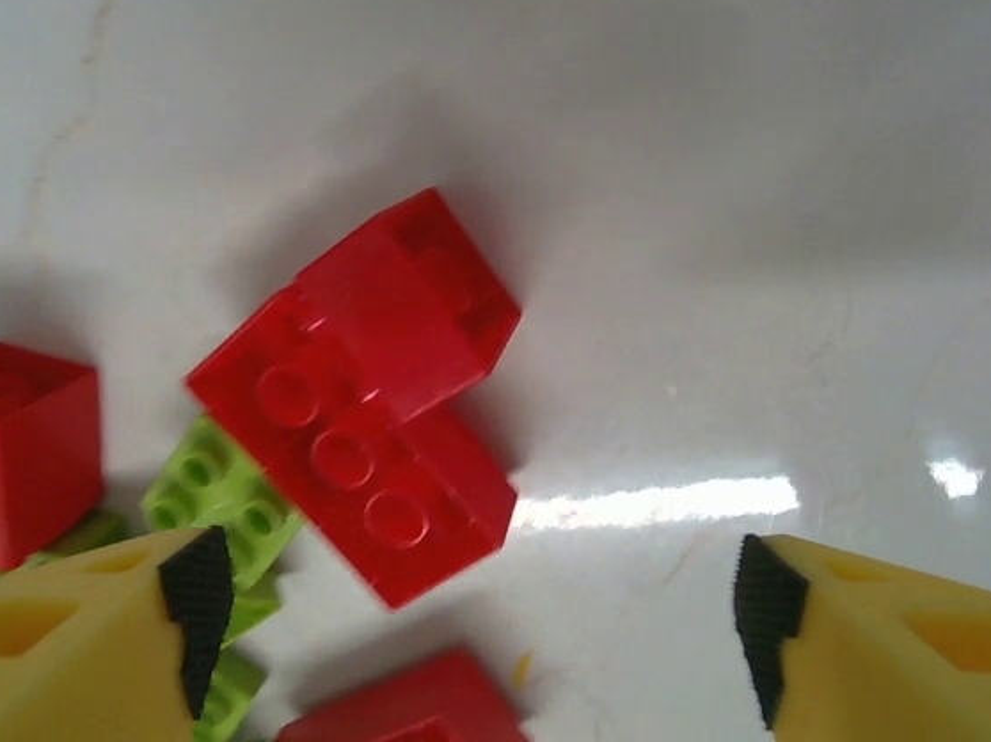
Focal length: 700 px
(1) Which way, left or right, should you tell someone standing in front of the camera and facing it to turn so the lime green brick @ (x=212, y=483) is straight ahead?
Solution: Right.
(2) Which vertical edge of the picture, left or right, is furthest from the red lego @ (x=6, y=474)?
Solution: Right.
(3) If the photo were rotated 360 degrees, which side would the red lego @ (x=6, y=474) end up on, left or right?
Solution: Left.
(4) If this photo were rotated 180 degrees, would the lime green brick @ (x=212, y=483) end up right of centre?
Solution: Yes.
